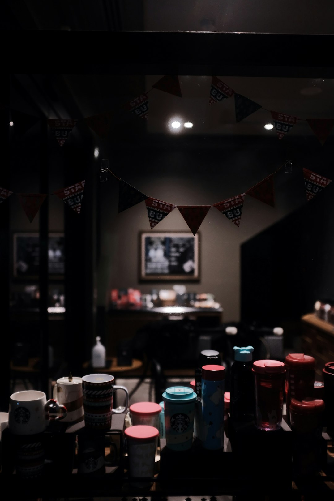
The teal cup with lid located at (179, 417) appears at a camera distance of 1.23 m.
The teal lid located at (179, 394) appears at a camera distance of 1.24 m.
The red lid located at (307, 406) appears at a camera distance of 1.24 m.
